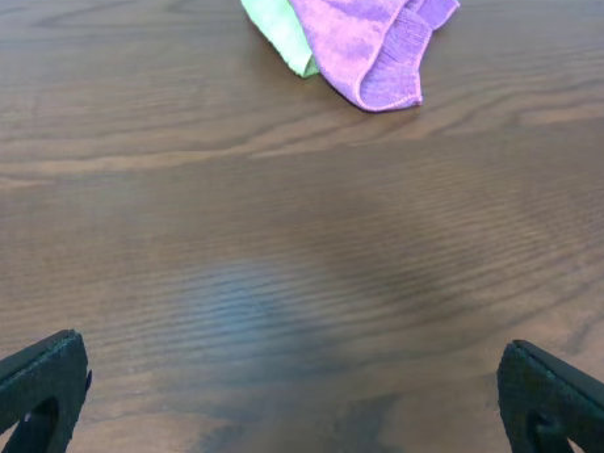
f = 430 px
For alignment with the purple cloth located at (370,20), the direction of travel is right.
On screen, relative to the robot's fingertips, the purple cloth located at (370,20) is higher.
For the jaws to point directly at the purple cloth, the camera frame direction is up.
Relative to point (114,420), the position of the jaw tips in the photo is higher.
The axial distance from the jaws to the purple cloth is 13.5 inches.
